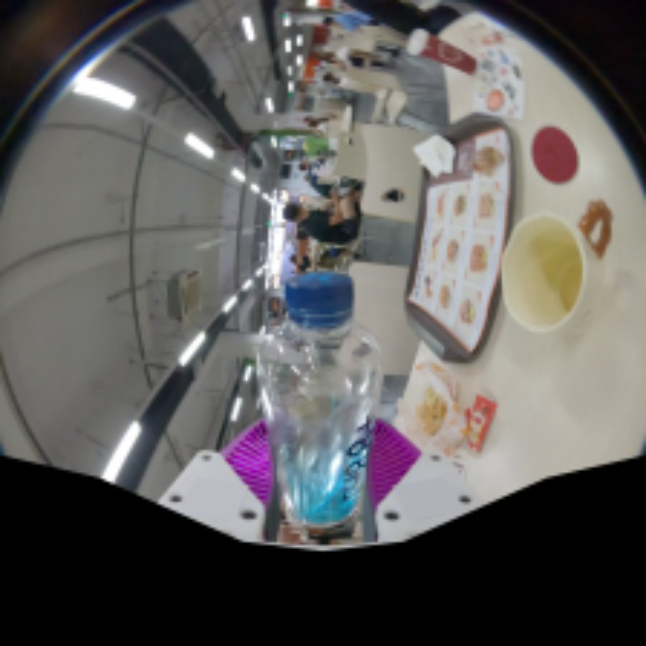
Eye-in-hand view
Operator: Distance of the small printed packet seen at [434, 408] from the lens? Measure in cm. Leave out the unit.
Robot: 37.0
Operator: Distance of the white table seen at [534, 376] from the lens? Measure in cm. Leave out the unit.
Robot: 20.6
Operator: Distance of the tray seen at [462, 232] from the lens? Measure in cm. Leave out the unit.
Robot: 35.8
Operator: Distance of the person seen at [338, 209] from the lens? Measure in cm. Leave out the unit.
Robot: 224.2
